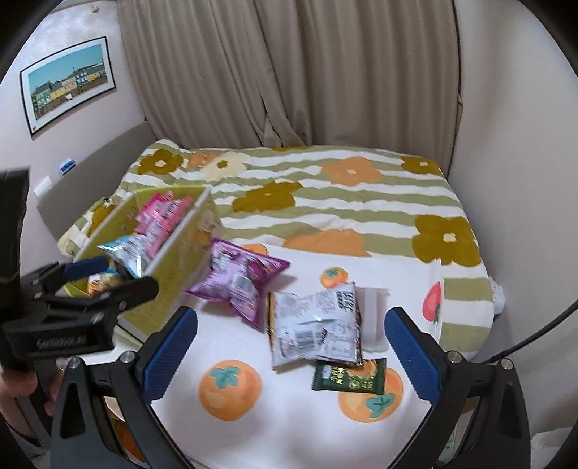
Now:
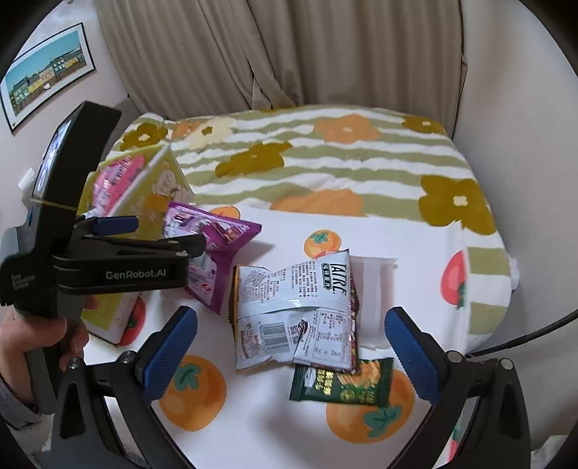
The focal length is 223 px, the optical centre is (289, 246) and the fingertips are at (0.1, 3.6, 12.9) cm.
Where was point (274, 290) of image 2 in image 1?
[305, 309]
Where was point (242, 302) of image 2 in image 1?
[281, 317]
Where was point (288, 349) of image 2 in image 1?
[314, 349]
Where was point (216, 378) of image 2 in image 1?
[253, 376]
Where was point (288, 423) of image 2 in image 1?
[309, 408]
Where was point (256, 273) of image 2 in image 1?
[289, 297]
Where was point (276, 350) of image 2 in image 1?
[305, 350]
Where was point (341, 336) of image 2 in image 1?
[350, 340]
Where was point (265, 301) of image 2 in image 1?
[299, 316]
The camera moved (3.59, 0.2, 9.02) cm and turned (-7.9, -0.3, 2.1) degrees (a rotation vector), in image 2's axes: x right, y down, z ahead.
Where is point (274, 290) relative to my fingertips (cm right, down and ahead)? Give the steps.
Match in image 1: (305, 309)
Lens distortion: small
Corrected for the turn = (305, 309) rotated by (7.9, 0.3, -2.1) degrees = (307, 276)
Disparity in x = 307 - 274 = 33 px
Pixels from centre = 307 - 289 = 18 px
Depth = (focal length × move right - pixels from centre × move ahead) / disparity = (223 × 3.59 - 18 × 9.02) / 33 = (800.57 - 162.36) / 33 = 638.21 / 33 = 19.3 cm
Right of the camera = (x - centre x) × depth / focal length = (274 - 289) × 19.3 / 223 = -1.3 cm
Down from the camera = (y - centre y) × depth / focal length = (290 - 246) × 19.3 / 223 = 3.8 cm
Offset = (right, down, depth) - fingertips = (-1.3, 3.8, 19.3) - (0.1, 3.6, 12.9) = (-1.4, 0.2, 6.4) cm
Between the fingers? no
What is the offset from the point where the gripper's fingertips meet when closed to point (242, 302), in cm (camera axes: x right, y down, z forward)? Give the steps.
Match in image 1: (281, 317)
Lens distortion: small
Corrected for the turn = (281, 317) rotated by (7.9, 0.3, -2.1) degrees = (284, 285)
Disparity in x = 284 - 242 = 42 px
Pixels from centre = 284 - 289 = -5 px
Depth = (focal length × move right - pixels from centre × move ahead) / disparity = (223 × 3.59 - (-5) × 9.02) / 42 = (800.57 - (-45.1)) / 42 = 845.67 / 42 = 20.1 cm
Right of the camera ≈ -4.4 cm
Down from the camera ≈ 5.3 cm
Offset = (right, down, depth) - fingertips = (-4.4, 5.3, 20.1) - (0.1, 3.6, 12.9) = (-4.5, 1.7, 7.2) cm
Between the fingers? no
